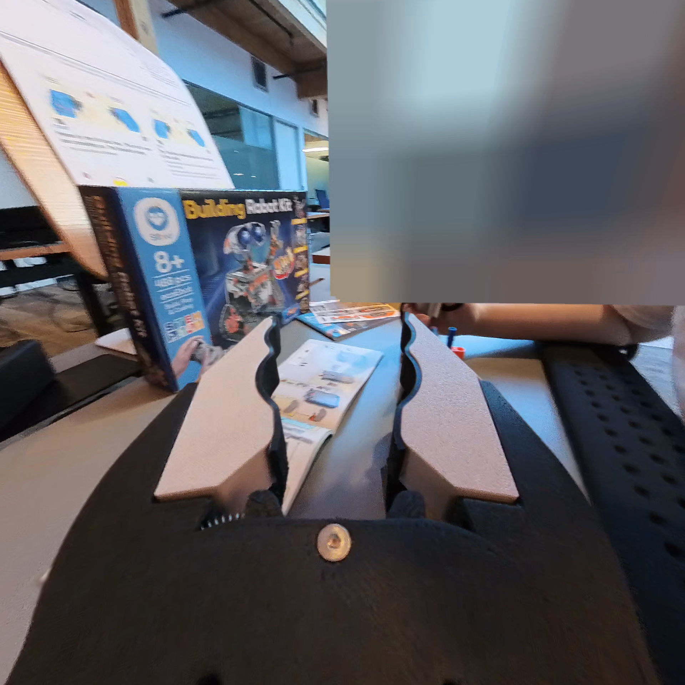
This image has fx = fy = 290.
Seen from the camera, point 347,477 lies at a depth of 0.245 meters.
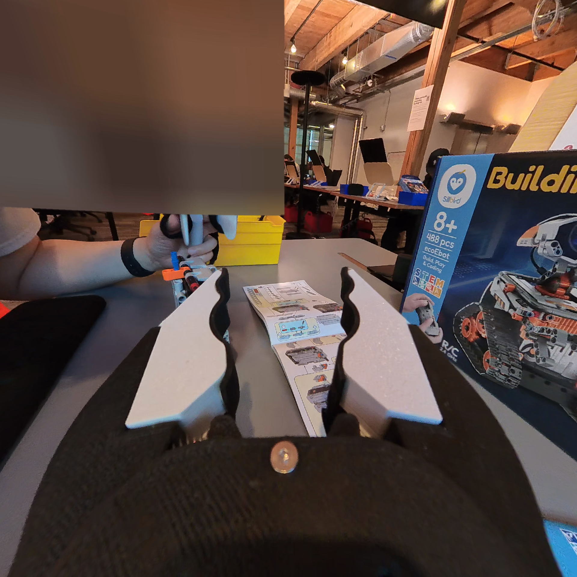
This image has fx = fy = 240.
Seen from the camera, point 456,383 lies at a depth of 0.069 meters.
